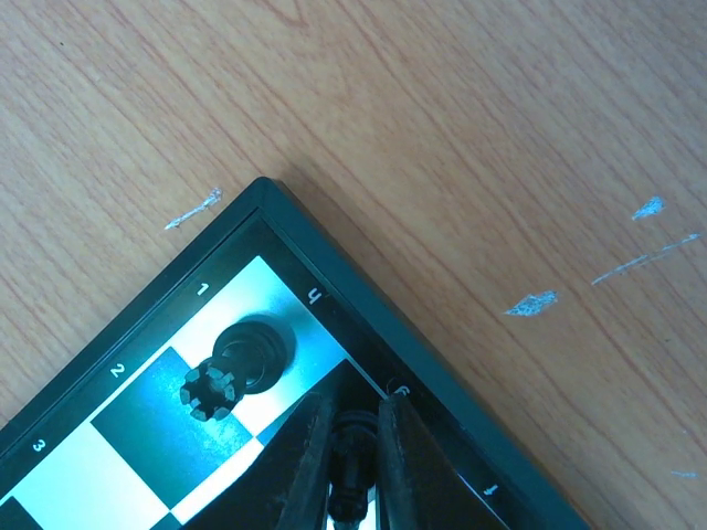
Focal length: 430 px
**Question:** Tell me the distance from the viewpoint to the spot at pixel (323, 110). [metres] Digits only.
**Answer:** 0.12

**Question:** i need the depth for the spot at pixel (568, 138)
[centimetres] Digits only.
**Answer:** 11

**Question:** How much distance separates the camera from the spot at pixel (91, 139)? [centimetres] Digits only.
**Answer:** 12

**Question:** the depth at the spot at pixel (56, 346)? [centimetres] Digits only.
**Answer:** 13

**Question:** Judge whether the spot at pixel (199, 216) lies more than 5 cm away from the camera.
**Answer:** yes

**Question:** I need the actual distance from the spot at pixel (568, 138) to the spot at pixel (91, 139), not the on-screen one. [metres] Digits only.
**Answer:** 0.13

